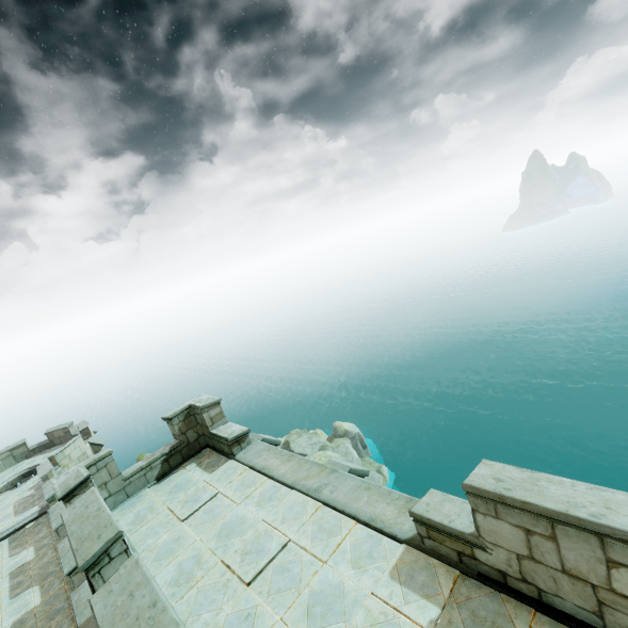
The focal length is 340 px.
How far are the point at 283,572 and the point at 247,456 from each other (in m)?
3.61

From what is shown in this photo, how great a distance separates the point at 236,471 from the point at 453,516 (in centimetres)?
537

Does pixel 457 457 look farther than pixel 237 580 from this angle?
Yes

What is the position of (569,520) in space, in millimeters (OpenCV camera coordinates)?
(2432, 1980, 3223)

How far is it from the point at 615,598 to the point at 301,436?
3273 centimetres

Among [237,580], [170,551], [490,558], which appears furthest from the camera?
[170,551]

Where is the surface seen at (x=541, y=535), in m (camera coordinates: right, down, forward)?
(2.34, 2.30, 3.49)

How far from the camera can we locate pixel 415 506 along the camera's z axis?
489cm

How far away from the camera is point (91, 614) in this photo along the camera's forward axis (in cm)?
934

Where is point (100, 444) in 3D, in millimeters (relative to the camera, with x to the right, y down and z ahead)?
(-16032, 9910, 25643)

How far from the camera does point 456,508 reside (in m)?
4.71

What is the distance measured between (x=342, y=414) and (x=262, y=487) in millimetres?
59867

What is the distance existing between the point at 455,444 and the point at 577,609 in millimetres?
48940

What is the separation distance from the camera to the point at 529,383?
53922 millimetres

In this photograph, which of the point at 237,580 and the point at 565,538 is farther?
the point at 237,580

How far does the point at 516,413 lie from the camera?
49348 mm

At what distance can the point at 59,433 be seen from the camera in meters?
28.6

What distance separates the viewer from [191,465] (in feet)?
30.4

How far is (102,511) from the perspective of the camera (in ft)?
19.3

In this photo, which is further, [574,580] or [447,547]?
[447,547]

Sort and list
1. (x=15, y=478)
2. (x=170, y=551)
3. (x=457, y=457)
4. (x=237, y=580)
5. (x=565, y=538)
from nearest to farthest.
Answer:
(x=565, y=538), (x=237, y=580), (x=170, y=551), (x=15, y=478), (x=457, y=457)

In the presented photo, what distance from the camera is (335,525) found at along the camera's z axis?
19.0 ft

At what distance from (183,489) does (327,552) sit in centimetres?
450
